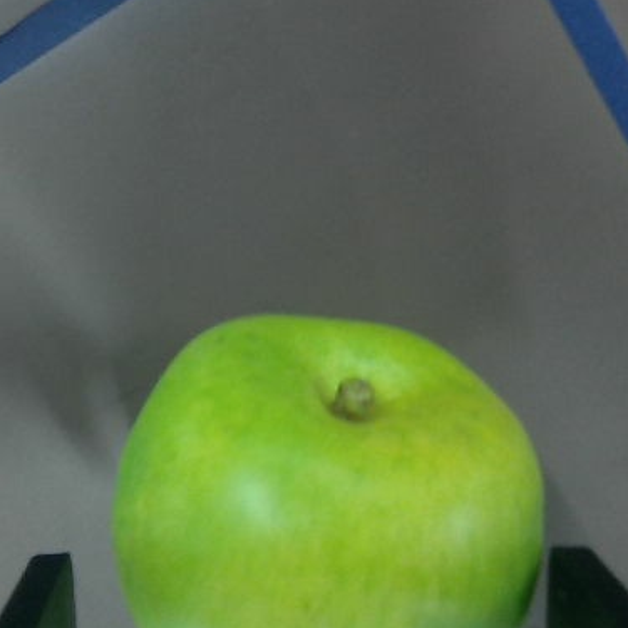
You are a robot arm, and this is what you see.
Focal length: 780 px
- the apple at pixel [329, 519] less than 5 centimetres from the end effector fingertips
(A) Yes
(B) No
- A
